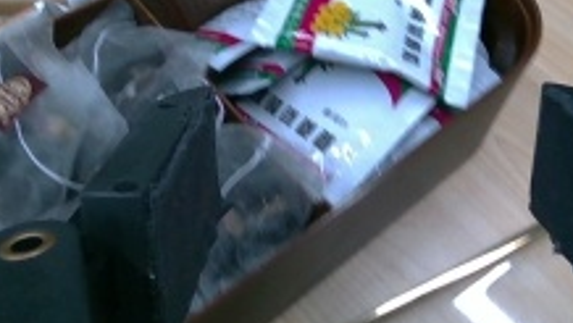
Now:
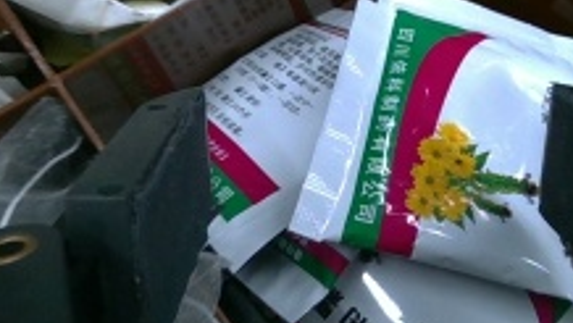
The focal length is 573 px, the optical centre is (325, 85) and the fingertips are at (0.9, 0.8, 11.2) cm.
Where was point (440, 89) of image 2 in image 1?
out of view
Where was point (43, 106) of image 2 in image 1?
[119, 0]
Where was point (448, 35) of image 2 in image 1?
out of view
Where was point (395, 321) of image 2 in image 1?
[311, 107]
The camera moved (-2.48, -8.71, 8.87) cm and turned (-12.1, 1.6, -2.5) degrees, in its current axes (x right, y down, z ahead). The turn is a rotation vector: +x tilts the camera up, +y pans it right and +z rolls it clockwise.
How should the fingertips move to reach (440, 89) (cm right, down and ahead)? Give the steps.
Same point in image 1: out of view, so can't triangulate
Estimated depth ≈ 12.5 cm
Right of the camera = (x - centre x) * depth / focal length = (440 - 325) * 12.5 / 573 = 2.5 cm
Down from the camera = (y - centre y) * depth / focal length = (89 - 85) * 12.5 / 573 = 0.1 cm
Offset = (right, down, depth) - fingertips = (2.5, 0.1, 12.5) - (0.9, 0.8, 11.2) = (1.6, -0.7, 1.3) cm
Is that point where the fingertips would close? maybe
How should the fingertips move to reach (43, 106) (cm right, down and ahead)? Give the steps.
Same point in image 1: (119, 0)
Lens distortion: small
Without the rotation = (119, 0) rotated by (12.1, -1.6, 2.5) degrees = (95, -142)
Parallax in y = -142 - 106 = -248 px
Pixels from centre = -142 - 85 = -227 px
Depth = (focal length * move down - pixels from centre * move ahead) / parallax = (573 * (-8.71) - (-227) * 8.87) / (-248) = (-4990.83 - (-2013.49)) / (-248) = -2977.34 / (-248) = 12.0 cm
Right of the camera = (x - centre x) * depth / focal length = (43 - 325) * 12.0 / 573 = -5.9 cm
Down from the camera = (y - centre y) * depth / focal length = (106 - 85) * 12.0 / 573 = 0.4 cm
Offset = (right, down, depth) - fingertips = (-5.9, 0.4, 12.0) - (0.9, 0.8, 11.2) = (-6.8, -0.4, 0.8) cm
Is that point where the fingertips would close? no
